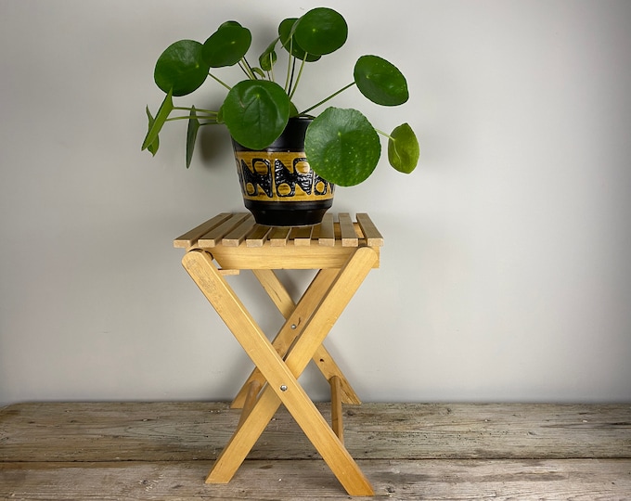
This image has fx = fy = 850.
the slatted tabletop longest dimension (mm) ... 268
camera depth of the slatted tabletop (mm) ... 1101
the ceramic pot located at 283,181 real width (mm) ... 114
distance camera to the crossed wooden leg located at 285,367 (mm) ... 1091
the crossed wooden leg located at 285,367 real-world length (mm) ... 356
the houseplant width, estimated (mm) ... 338
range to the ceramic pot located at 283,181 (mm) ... 1115
